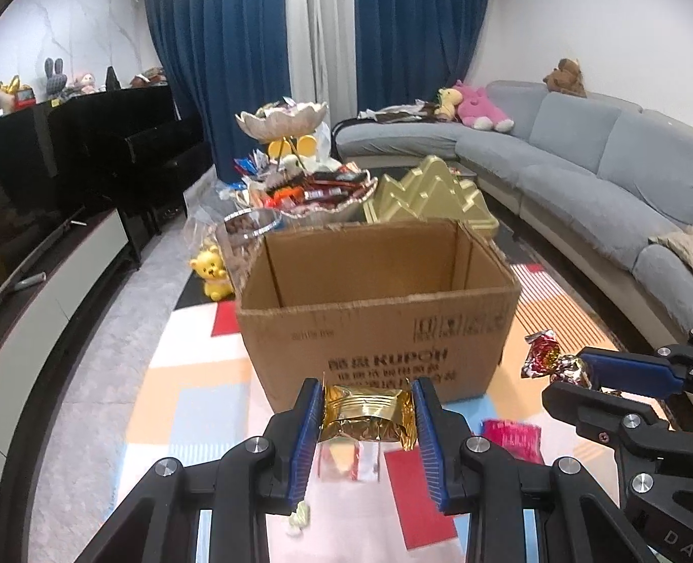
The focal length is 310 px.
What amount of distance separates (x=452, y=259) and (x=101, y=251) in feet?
5.100

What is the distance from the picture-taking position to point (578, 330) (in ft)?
1.231

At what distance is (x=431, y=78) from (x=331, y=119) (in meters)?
0.971

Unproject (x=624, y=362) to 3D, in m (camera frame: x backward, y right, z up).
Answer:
(-0.091, 0.120, -0.032)

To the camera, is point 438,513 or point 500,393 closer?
point 438,513

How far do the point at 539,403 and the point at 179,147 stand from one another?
2.389 meters

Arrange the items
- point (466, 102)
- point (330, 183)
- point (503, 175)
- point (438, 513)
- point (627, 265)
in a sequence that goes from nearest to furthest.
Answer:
point (438, 513) → point (330, 183) → point (627, 265) → point (503, 175) → point (466, 102)

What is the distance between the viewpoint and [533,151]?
57.90 inches

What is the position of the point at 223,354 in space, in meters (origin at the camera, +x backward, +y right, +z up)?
(-0.401, -0.172, -0.098)

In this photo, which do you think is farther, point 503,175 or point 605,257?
point 503,175

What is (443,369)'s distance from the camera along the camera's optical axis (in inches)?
10.52

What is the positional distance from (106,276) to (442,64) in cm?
292.1

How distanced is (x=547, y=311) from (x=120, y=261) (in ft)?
5.884

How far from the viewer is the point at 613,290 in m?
0.768

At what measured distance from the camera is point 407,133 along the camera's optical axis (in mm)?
1802

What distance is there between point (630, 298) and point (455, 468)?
1.076 metres

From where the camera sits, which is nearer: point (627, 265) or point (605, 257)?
point (627, 265)

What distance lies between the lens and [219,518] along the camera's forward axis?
4.9cm

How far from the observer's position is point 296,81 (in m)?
2.156

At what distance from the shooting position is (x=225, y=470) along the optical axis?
64 mm

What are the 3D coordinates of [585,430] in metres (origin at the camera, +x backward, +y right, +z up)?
(-0.079, 0.087, -0.053)

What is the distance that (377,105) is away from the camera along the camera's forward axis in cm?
239.6

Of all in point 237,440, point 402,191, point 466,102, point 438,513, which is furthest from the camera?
point 466,102
